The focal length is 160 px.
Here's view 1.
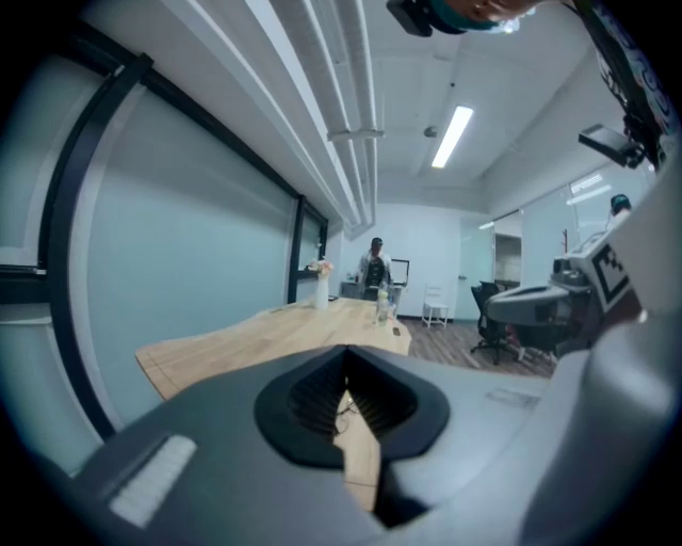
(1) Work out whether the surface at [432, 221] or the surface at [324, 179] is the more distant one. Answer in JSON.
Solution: {"result": "surface at [432, 221]"}
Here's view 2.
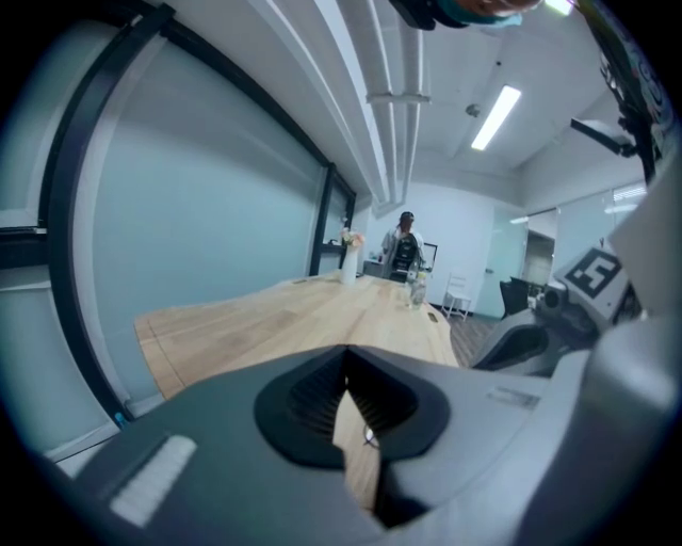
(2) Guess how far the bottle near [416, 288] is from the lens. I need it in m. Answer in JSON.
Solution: {"result_m": 0.72}
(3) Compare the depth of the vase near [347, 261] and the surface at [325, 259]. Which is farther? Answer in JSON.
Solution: {"result": "surface at [325, 259]"}
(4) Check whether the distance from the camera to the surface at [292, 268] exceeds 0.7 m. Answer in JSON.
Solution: {"result": true}
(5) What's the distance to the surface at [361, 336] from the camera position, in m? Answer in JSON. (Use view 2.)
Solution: {"result_m": 0.42}
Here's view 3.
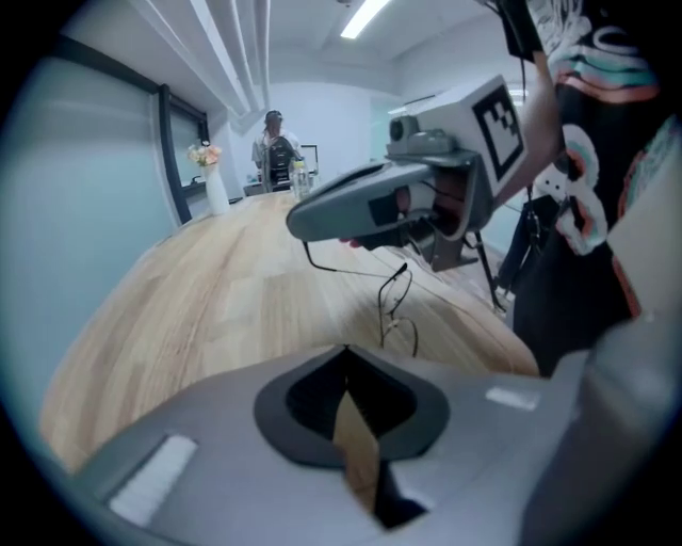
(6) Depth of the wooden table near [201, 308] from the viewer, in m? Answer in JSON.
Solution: {"result_m": 0.18}
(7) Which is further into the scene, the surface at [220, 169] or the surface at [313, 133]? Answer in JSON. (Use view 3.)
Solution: {"result": "surface at [313, 133]"}
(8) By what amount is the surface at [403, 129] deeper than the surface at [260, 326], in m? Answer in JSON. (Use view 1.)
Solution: {"result_m": 1.47}
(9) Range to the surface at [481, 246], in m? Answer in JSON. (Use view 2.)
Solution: {"result_m": 2.65}
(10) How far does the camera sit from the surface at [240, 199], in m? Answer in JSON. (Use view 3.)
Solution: {"result_m": 0.93}
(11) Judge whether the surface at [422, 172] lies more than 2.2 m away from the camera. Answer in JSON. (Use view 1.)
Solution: {"result": true}
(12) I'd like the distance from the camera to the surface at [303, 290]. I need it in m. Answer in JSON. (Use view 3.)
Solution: {"result_m": 0.21}
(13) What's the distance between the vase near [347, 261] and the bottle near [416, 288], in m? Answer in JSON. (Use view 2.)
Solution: {"result_m": 0.43}
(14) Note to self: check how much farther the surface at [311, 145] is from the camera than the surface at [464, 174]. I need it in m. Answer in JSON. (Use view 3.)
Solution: {"result_m": 2.10}
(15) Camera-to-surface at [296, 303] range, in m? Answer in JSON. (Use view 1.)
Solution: {"result_m": 1.13}
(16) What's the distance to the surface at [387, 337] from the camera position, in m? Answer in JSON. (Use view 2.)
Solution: {"result_m": 0.43}
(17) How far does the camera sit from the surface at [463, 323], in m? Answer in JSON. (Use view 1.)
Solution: {"result_m": 2.89}
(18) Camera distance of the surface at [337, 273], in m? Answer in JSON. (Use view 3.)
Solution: {"result_m": 0.24}
